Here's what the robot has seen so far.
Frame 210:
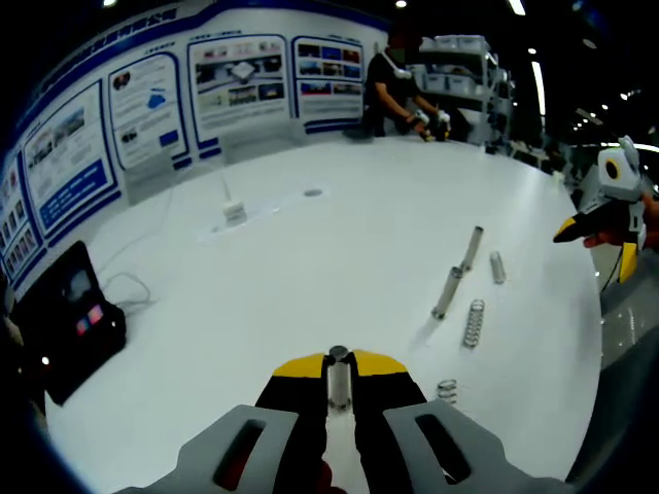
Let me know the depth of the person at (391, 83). 103.6 centimeters, roughly.
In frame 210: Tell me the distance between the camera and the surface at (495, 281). 21.4 centimeters.
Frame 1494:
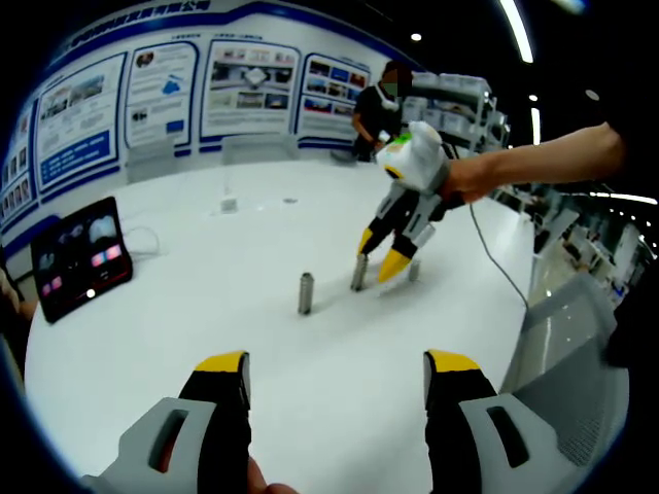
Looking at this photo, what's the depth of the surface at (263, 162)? I'd say 102.5 centimeters.
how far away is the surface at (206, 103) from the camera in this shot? It's roughly 136.7 centimeters from the lens.
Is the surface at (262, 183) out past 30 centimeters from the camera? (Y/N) Y
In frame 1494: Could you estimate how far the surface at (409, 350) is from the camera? Estimated at 22.6 centimeters.
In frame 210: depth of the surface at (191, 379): Maybe 14.0 centimeters.
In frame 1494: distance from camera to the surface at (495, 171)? Approximately 21.9 centimeters.
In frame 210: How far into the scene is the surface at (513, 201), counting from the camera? Close to 41.5 centimeters.
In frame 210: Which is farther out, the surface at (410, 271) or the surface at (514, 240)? The surface at (514, 240) is farther.
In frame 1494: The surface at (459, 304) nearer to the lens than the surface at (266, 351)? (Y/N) N
